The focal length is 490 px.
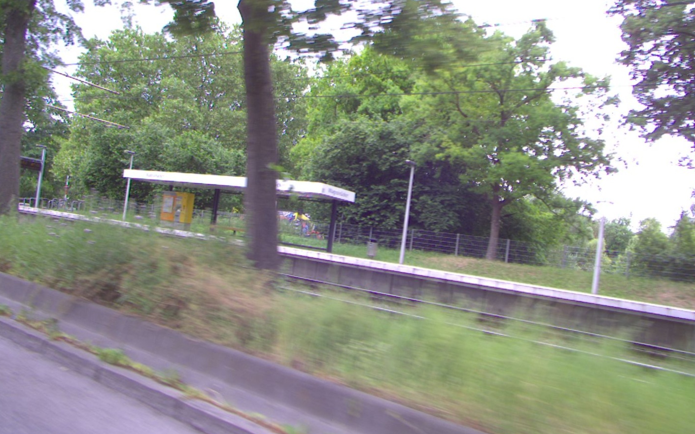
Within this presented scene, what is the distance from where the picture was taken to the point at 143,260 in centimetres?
544

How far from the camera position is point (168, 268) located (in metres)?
5.22

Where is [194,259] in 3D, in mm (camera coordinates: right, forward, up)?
(-1776, 5859, -483)

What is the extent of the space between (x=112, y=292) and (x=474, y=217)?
24.9 meters

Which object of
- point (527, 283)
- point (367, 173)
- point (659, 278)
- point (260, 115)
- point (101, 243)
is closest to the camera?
point (101, 243)

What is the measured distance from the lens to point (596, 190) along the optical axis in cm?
2306

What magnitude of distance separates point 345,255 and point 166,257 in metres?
17.0

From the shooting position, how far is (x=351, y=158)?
27479 mm

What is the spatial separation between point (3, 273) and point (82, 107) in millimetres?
39846

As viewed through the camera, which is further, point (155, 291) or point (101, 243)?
point (101, 243)

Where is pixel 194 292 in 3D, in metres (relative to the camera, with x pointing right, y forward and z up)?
(-1.42, 4.66, -0.68)

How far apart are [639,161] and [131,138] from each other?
33.0 metres

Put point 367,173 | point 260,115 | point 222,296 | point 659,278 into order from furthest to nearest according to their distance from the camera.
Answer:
point 367,173 → point 659,278 → point 260,115 → point 222,296

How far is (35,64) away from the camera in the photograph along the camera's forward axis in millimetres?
11772

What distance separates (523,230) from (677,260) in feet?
44.8

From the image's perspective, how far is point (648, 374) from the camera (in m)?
8.65

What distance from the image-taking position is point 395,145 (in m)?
25.1

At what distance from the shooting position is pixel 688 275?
62.3 ft

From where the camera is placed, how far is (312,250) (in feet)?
71.5

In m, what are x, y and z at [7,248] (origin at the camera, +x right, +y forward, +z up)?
(-4.72, 7.19, -0.43)

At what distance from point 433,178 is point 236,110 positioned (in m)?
30.3

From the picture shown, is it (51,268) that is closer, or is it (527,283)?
(51,268)

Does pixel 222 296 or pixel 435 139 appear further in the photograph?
pixel 435 139
